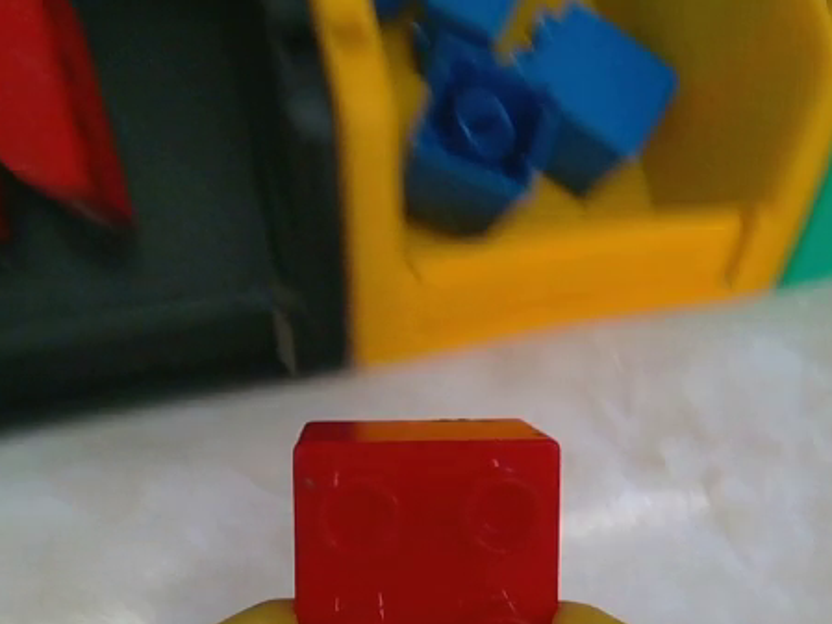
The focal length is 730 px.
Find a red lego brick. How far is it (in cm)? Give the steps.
Location: (425, 521)
Edge pixels: (299, 622), (549, 622)
Apparent size = 549 − 299 = 250 px
Real size ≈ 2.9 cm
Distance = focal length × real size ÷ apparent size = 730 × 2.9 ÷ 250 = 8.5 cm
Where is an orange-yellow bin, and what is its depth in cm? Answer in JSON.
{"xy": [747, 12], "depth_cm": 18.1}
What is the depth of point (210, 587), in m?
0.191
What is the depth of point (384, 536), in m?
0.084
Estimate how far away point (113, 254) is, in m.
0.197
